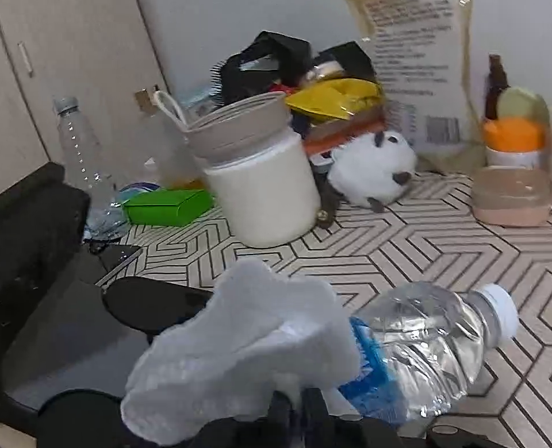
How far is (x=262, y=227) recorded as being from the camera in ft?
1.341

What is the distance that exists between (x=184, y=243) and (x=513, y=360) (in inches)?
15.17

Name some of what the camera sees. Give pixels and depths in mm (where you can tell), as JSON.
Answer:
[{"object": "white paper towel", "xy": [242, 356]}, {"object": "white jar", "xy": [261, 179], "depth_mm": 385}]

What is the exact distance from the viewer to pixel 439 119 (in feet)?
1.388

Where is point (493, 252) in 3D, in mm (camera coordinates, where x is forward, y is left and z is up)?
(309, -171, -17)

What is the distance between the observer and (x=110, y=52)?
41.45 inches

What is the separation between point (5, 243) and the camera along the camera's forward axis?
0.418ft

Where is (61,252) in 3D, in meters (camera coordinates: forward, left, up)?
(0.166, 0.091, -0.009)

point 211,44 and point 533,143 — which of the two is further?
point 211,44

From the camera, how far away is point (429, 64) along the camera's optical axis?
1.354 ft

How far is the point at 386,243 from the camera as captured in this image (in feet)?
1.204

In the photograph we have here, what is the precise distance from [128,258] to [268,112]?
267mm

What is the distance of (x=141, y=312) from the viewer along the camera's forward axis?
0.673 feet

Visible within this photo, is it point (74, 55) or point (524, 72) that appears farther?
point (74, 55)

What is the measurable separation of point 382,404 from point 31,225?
158 mm

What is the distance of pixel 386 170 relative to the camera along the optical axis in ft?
1.326

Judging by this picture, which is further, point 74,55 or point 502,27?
point 74,55

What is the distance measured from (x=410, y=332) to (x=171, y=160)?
0.526 m
